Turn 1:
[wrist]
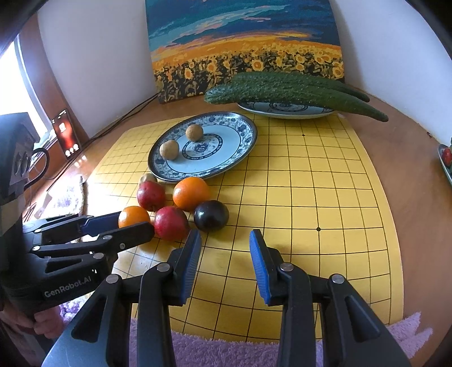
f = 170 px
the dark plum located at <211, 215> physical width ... 0.029 meters
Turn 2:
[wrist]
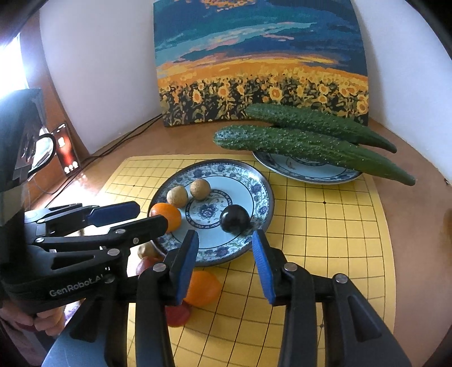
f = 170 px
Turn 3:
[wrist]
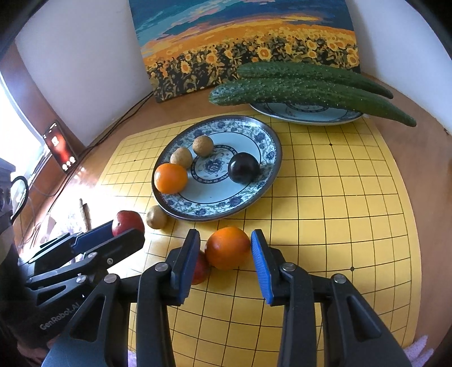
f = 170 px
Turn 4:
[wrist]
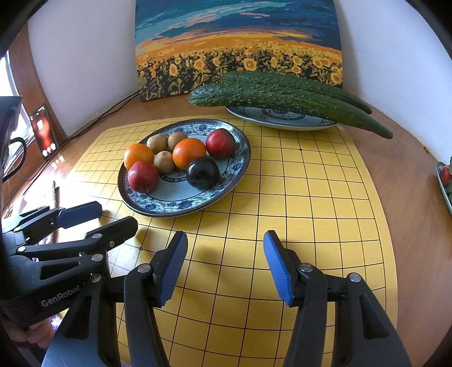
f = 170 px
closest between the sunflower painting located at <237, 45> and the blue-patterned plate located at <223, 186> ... the blue-patterned plate
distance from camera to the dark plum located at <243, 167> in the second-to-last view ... 0.153 meters
